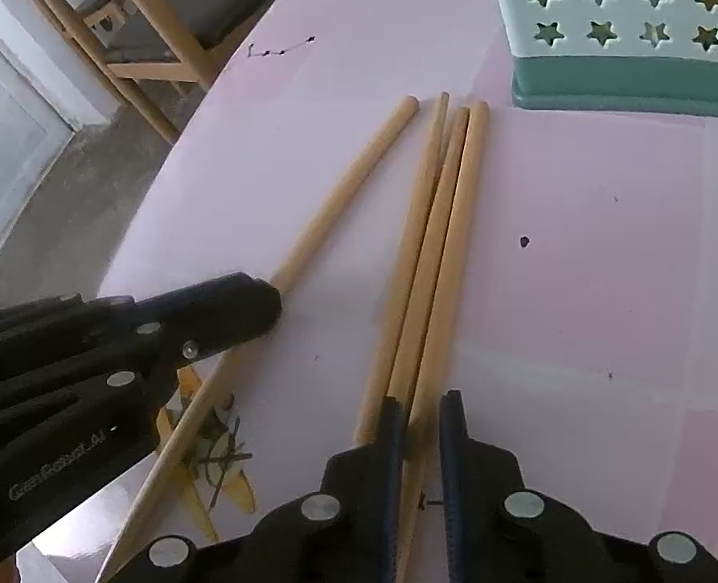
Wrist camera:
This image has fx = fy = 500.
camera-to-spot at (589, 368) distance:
0.121 m
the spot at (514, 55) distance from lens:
0.158 m
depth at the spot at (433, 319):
0.142 m
